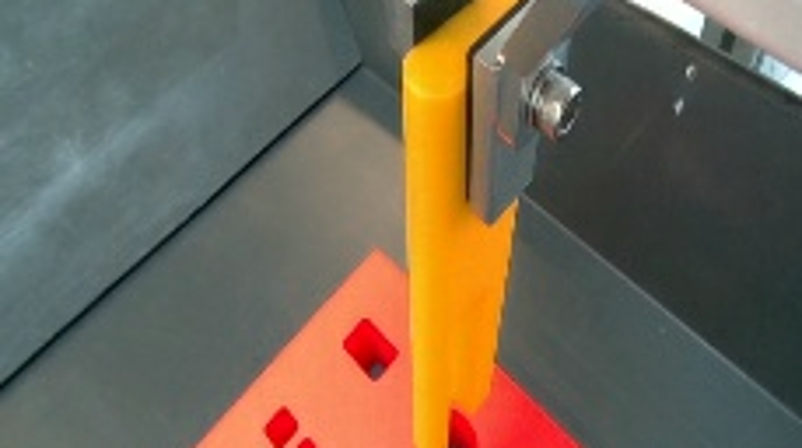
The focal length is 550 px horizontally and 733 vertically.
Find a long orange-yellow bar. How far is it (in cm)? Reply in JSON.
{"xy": [457, 260], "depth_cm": 16.8}
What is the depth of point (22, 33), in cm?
44.1
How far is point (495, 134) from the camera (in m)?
0.128
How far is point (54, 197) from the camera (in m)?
0.457
